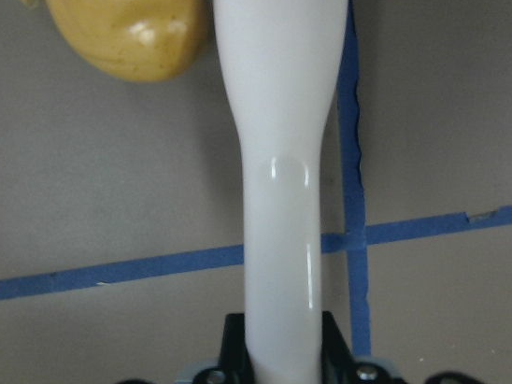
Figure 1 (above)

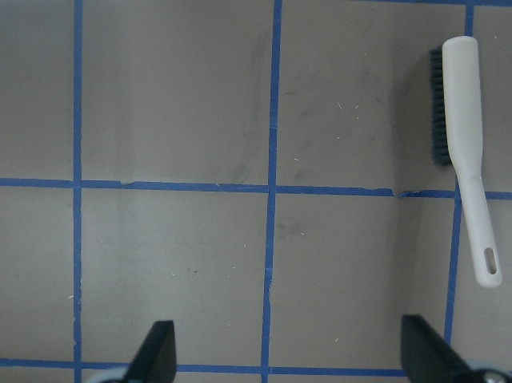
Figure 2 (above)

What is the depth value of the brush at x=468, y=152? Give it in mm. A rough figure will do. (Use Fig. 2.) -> I'd say 410 millimeters.
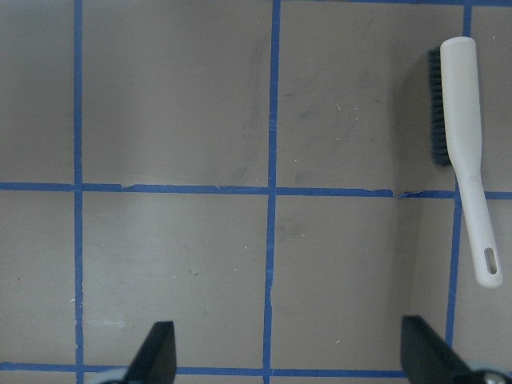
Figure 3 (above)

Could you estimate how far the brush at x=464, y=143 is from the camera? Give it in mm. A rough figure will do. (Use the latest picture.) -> Depth: 411 millimeters.
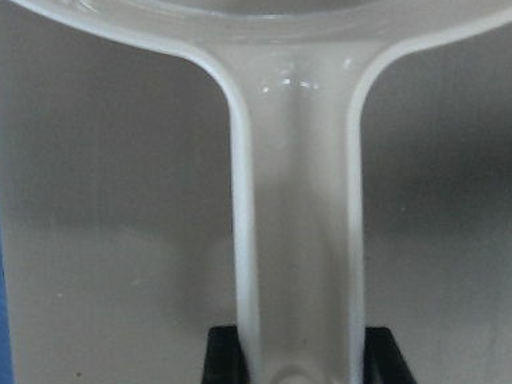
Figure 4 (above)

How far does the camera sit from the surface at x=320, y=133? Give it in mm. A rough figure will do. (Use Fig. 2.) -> About 460 millimeters.
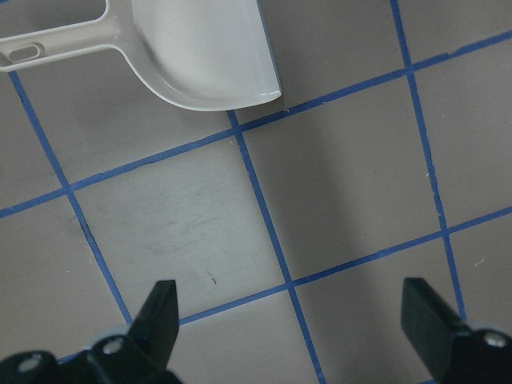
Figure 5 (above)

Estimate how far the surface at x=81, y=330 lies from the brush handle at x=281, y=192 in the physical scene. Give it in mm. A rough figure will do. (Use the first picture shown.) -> approx 134 millimeters
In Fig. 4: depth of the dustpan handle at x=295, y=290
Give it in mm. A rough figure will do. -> I'd say 153 millimeters.
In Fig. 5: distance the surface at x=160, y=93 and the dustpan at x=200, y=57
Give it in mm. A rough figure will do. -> Close to 68 millimeters.
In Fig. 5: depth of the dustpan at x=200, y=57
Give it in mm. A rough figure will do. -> Roughly 471 millimeters.
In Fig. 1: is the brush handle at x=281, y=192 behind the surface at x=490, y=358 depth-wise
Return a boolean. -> False
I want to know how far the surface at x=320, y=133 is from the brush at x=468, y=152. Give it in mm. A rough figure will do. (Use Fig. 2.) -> My estimate is 165 millimeters.
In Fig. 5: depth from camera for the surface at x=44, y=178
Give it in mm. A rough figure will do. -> About 496 millimeters.
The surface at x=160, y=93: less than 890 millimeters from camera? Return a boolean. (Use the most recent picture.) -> True
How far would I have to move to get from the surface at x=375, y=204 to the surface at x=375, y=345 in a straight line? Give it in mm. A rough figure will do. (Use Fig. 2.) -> About 186 millimeters apart.
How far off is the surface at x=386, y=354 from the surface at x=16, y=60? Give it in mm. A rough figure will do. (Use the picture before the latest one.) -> Somewhere around 154 millimeters.
